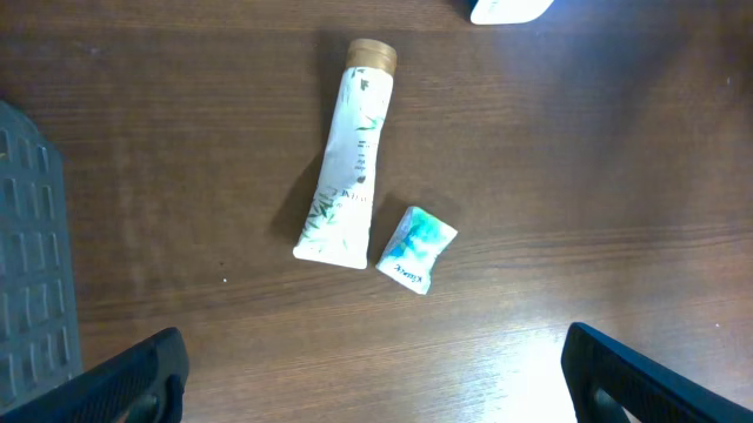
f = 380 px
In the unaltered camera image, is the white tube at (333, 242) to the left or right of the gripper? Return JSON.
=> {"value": "left"}
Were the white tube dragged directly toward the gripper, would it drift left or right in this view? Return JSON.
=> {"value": "right"}
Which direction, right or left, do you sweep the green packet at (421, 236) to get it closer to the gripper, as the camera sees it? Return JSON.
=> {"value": "left"}
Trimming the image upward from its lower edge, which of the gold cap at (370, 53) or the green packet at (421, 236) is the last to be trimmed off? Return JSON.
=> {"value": "the gold cap"}
